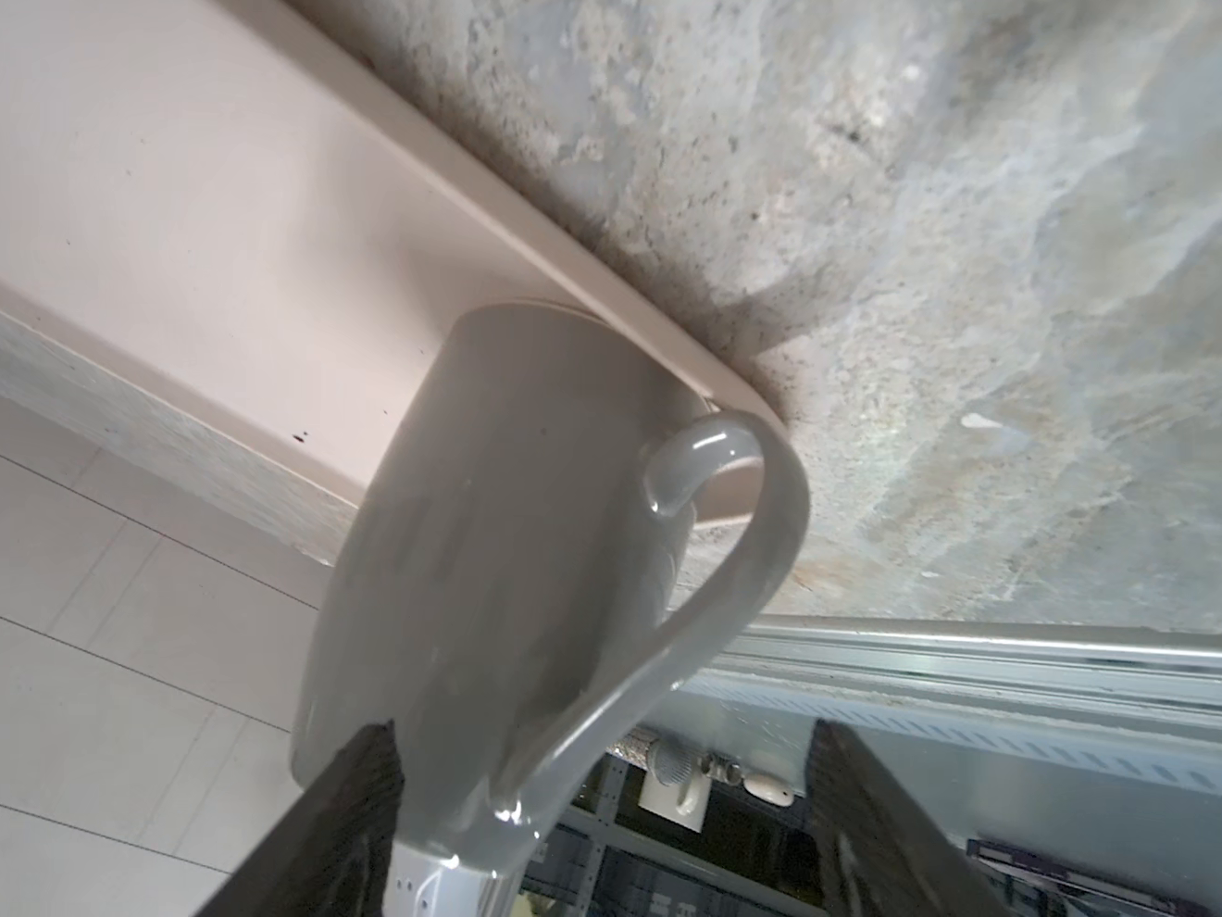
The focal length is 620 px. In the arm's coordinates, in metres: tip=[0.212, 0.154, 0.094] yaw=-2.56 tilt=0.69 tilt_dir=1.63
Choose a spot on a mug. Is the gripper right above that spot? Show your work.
Mug: at (499, 636)
Where the gripper would land: (707, 422)
Offset right in the image ~ -0.023 m
Offset up in the image ~ -0.012 m
Image right, in the arm's axes = (cos(yaw), sin(yaw)) = (cos(-2.56), sin(-2.56)) = (-0.836, -0.549)
Image up, in the arm's axes = (-sin(yaw), cos(yaw)) = (0.549, -0.836)
Move = offset right * image right + offset up * image up = -0.023 * (-0.836, -0.549) + (-0.012) * (0.549, -0.836) = (0.013, 0.023) m
Target = tip + move = (0.212, 0.154) + (0.013, 0.023) = (0.225, 0.177) m
Length of the move = sqrt(0.013**2 + 0.023**2) = 0.026 m
Lined up (within 0.02 m)? 0.026 >= 0.02, so no
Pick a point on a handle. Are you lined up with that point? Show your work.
Handle: at (728, 436)
Where the gripper would land: (707, 422)
Offset right in the image ~ 0.004 m
Offset up in the image ~ -0.001 m
Image right, in the arm's axes = (cos(yaw), sin(yaw)) = (cos(-2.56), sin(-2.56)) = (-0.836, -0.549)
Image up, in the arm's axes = (-sin(yaw), cos(yaw)) = (0.549, -0.836)
Move = offset right * image right + offset up * image up = 0.004 * (-0.836, -0.549) + (-0.001) * (0.549, -0.836) = (-0.004, -0.001) m
Target = tip + move = (0.212, 0.154) + (-0.004, -0.001) = (0.208, 0.153) m
Length of the move = sqrt((-0.004)**2 + (-0.001)**2) = 0.004 m
Lined up (within 0.02 m)? 0.004 < 0.02, so yes
